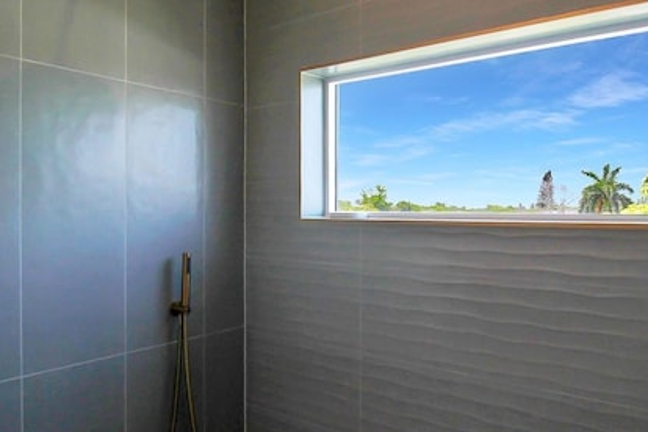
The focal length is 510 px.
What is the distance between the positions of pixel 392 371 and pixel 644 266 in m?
0.84

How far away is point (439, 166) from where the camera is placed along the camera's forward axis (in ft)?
5.76

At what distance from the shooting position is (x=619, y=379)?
123 cm

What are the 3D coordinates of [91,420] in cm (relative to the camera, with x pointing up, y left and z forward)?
(-63, 71, 167)

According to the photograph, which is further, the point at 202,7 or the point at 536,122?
the point at 202,7

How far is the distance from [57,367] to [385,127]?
52.1 inches

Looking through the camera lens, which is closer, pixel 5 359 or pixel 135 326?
pixel 5 359

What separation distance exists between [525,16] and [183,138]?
1.23 metres

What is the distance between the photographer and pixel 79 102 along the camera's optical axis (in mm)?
1621

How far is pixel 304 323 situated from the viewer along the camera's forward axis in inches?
76.0

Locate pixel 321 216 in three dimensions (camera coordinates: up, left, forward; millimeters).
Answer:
(-2, 3, 1997)

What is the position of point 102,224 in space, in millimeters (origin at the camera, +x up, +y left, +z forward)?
(-25, 692, 1684)

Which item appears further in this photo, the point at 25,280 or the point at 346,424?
the point at 346,424

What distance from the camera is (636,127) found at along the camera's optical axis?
52.8 inches

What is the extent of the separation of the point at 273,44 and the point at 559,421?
164 cm

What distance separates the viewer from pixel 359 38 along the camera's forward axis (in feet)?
5.72

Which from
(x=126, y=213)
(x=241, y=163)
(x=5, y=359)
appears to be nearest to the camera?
(x=5, y=359)

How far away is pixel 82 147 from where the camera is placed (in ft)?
5.36

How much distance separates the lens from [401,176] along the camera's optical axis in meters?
1.87

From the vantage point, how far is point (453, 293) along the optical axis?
1529 mm

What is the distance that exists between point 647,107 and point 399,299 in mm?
930

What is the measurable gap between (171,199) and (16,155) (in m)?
0.50

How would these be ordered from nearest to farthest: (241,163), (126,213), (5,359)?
(5,359), (126,213), (241,163)
